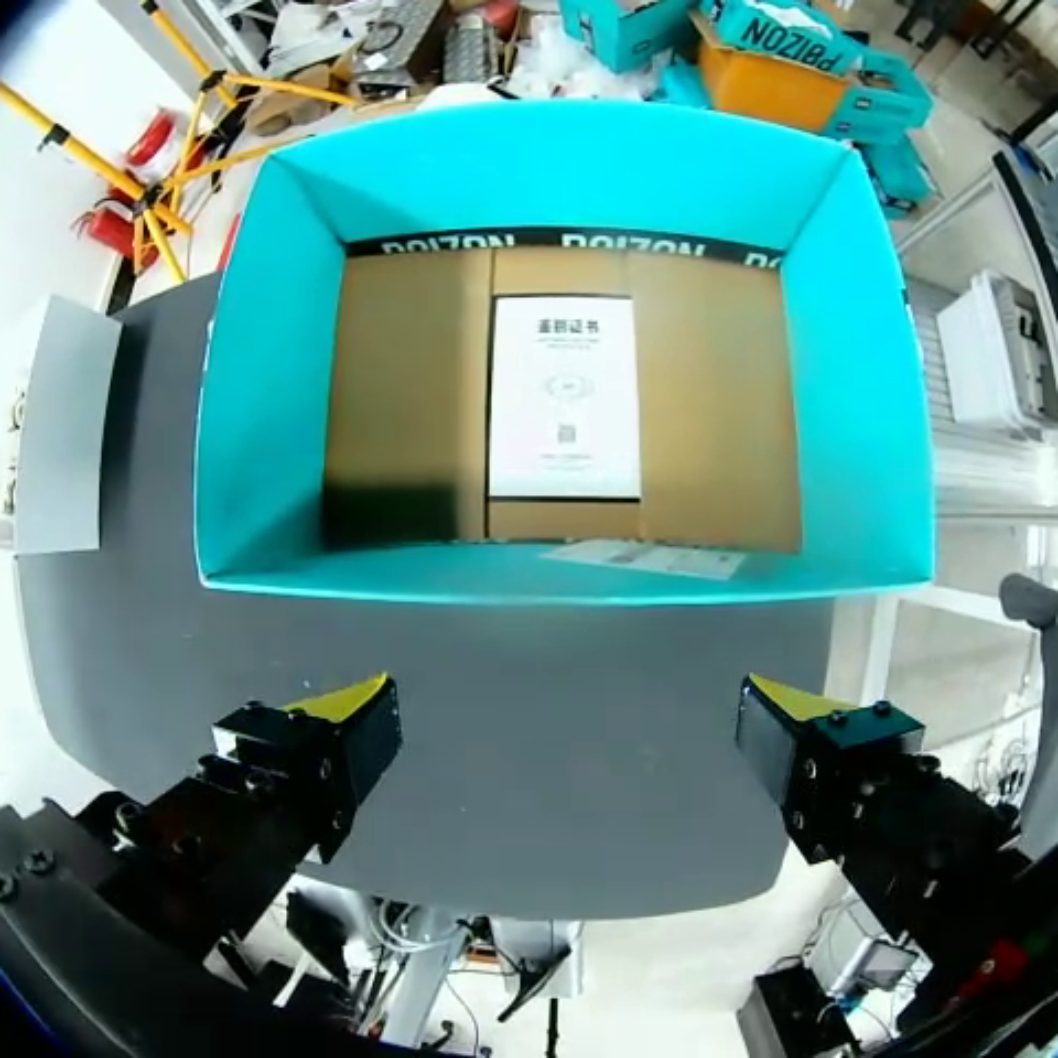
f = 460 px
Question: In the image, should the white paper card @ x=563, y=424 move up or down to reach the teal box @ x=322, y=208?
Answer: Up

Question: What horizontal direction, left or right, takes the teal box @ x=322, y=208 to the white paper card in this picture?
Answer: Right

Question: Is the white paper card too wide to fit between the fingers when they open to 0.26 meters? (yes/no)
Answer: No

